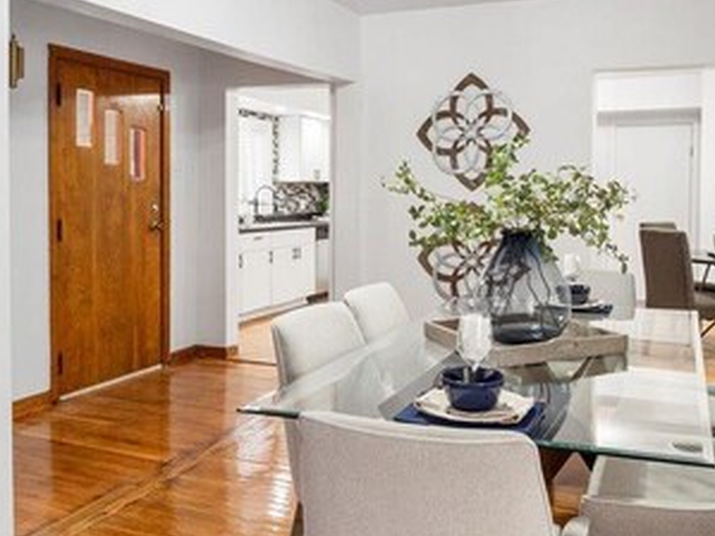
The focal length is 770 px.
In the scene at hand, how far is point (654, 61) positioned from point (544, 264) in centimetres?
227

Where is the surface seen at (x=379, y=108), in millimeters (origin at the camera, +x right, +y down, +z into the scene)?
(140, -1030, 4904)

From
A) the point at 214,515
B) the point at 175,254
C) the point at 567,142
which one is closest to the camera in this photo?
the point at 214,515

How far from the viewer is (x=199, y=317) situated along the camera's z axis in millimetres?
5628

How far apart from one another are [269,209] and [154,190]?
331cm

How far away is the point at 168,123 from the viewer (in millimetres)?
5165

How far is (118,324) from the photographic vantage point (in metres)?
4.91

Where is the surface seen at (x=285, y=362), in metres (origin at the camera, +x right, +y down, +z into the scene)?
(-0.21, 0.27, 2.32)

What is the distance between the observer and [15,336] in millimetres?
4229

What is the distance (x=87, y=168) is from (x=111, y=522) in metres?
2.26

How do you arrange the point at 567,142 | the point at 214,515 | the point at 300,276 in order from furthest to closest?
the point at 300,276 > the point at 567,142 > the point at 214,515

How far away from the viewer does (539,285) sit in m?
2.50

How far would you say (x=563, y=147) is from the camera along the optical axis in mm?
4452

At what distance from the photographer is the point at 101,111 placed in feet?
15.2

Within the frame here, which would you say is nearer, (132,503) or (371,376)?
(371,376)

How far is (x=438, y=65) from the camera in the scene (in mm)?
4711

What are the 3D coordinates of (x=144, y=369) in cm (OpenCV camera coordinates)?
(-138, 64, 519)

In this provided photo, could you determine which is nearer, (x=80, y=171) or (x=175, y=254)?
(x=80, y=171)

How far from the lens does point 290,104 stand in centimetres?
828

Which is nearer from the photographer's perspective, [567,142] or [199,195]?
[567,142]

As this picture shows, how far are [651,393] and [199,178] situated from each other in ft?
13.4

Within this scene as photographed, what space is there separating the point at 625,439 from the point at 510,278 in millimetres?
858

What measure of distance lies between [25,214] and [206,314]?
1.69 metres
